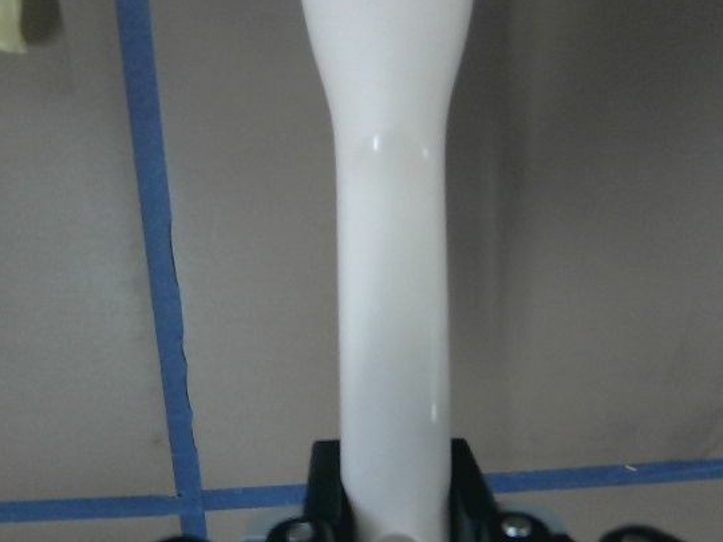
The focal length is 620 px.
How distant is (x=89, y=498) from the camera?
238 millimetres

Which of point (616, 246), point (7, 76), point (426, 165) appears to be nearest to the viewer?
point (426, 165)

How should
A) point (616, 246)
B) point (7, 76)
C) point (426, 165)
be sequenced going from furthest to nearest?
1. point (616, 246)
2. point (7, 76)
3. point (426, 165)

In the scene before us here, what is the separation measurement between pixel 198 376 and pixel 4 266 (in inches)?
2.97

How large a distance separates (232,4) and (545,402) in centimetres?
17.9

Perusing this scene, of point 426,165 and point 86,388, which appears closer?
point 426,165

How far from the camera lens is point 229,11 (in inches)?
7.28

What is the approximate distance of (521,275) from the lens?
0.221m

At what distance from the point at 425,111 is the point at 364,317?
0.144 ft

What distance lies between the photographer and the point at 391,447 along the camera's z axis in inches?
5.01

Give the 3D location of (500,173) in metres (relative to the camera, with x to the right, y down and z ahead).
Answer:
(0.046, -0.033, 0.208)

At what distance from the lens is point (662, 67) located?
20.1 cm

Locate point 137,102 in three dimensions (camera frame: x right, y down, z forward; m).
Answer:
(-0.070, -0.053, 0.191)

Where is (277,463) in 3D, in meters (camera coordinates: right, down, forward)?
(-0.032, 0.074, 0.240)

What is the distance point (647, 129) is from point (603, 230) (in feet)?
0.119

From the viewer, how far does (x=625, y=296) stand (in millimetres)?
227

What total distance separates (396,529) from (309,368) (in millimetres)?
104

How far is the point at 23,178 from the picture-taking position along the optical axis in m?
0.196

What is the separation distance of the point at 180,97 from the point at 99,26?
0.031 meters

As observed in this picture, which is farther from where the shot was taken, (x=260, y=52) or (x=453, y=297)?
(x=453, y=297)

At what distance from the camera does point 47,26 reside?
0.182 m

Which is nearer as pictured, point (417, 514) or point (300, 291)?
point (417, 514)

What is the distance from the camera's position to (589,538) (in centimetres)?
26.4
